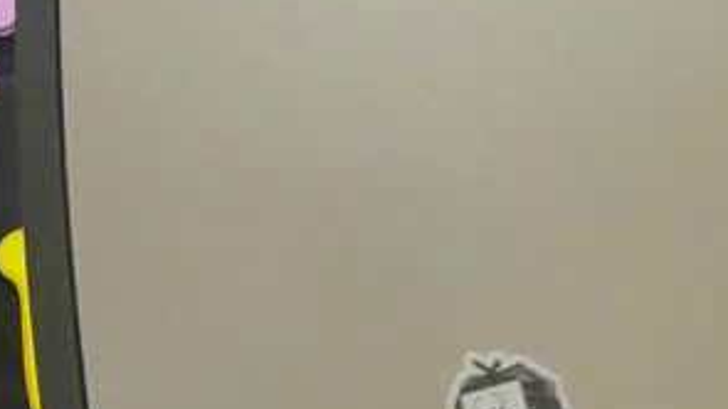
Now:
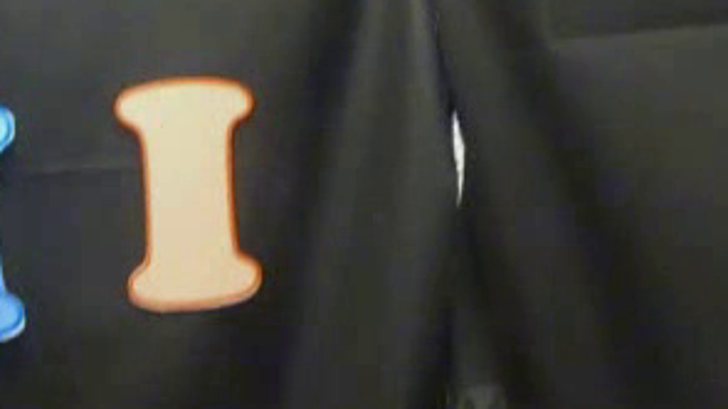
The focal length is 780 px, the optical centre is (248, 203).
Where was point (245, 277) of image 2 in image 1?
out of view
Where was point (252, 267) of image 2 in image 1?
out of view
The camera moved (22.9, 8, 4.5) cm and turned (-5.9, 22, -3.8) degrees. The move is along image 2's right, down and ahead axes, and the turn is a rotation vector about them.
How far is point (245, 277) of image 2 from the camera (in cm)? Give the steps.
Same point in image 1: out of view, so can't triangulate
Depth ~ 95.1 cm
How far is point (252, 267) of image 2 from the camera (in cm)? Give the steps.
Same point in image 1: out of view, so can't triangulate
Depth ~ 95.3 cm
